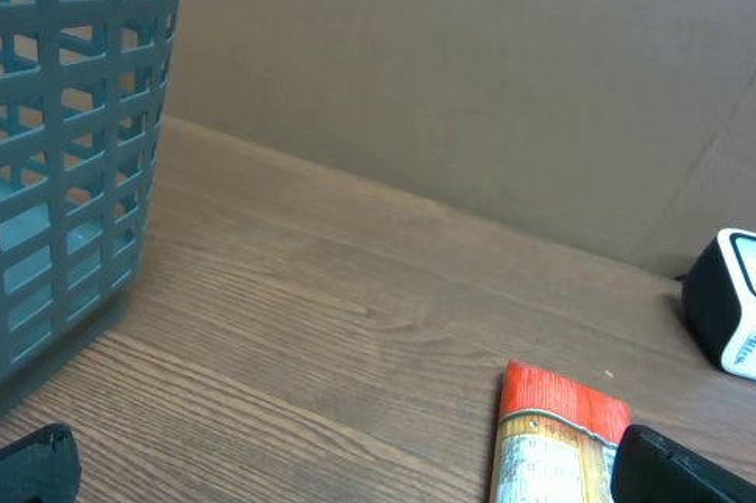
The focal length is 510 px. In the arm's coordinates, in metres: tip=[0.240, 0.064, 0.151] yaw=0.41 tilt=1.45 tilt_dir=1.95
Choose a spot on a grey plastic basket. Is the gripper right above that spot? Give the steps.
Grey plastic basket: pixel (0, 85)
Spot straight below the gripper: below the image
Offset right in the image ≈ -0.120 m
Offset up in the image ≈ 0.116 m
Image right, in the arm's axes = (cos(yaw), sin(yaw)) = (cos(0.41), sin(0.41)) = (0.917, 0.399)
Image up, in the arm's axes = (-sin(yaw), cos(yaw)) = (-0.399, 0.917)
Move = offset right * image right + offset up * image up = -0.120 * (0.917, 0.399) + 0.116 * (-0.399, 0.917) = (-0.156, 0.058) m
Target = tip + move = (0.240, 0.064) + (-0.156, 0.058) = (0.084, 0.122) m
Distance to move = sqrt((-0.156)^2 + 0.058^2) = 0.166 m
Lined up (within 0.02 m)? 0.166 >= 0.02, so no
